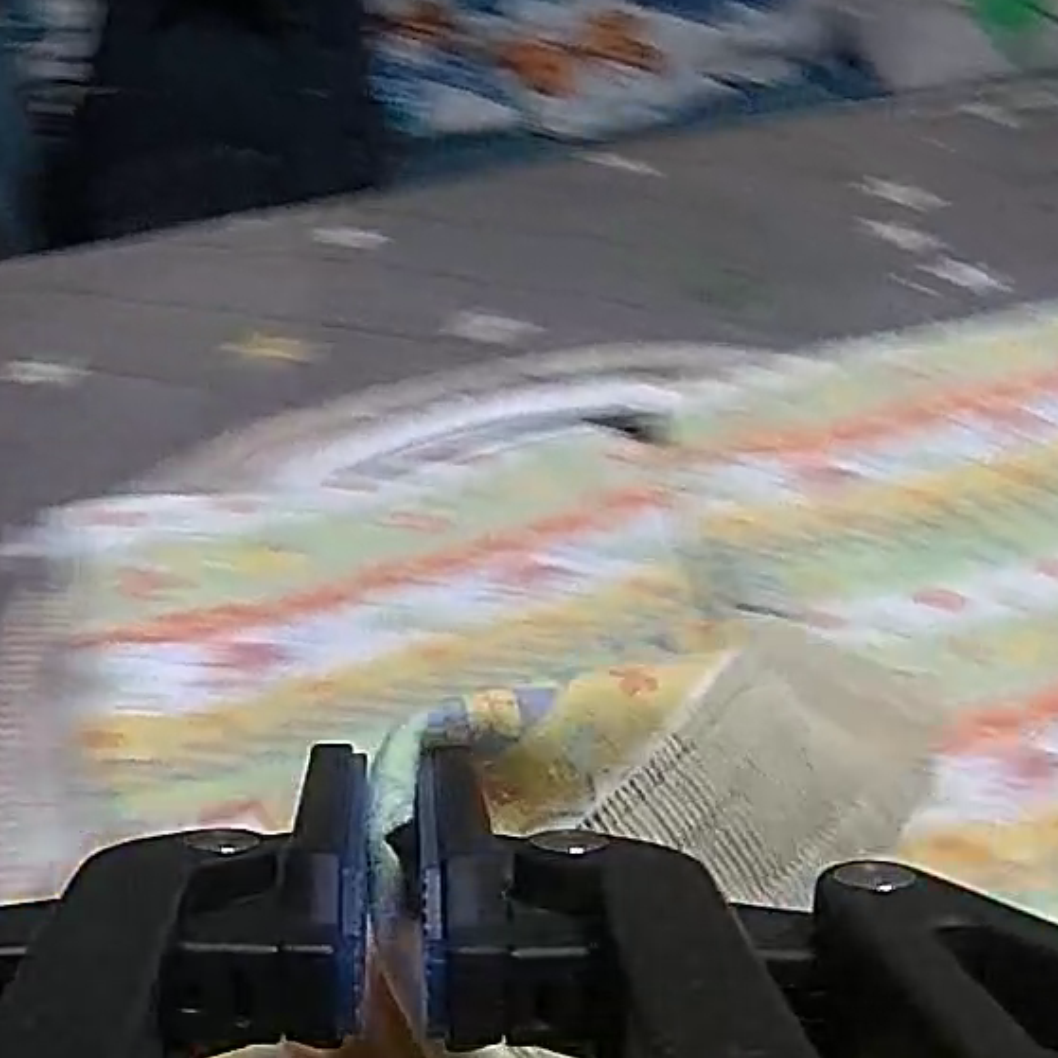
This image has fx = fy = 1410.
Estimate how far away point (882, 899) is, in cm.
9.0
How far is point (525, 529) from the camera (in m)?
0.37
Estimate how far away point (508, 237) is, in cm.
55.6
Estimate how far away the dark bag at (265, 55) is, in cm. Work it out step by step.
Actual span: about 29.6 cm
Edge pixels: (84, 91), (364, 36)
Apparent span = sqrt((364 - 84)^2 + (91 - 36)^2) = 285 px
Depth = focal length * actual span / apparent span = 1410 * 29.6 / 285 = 146.4 cm
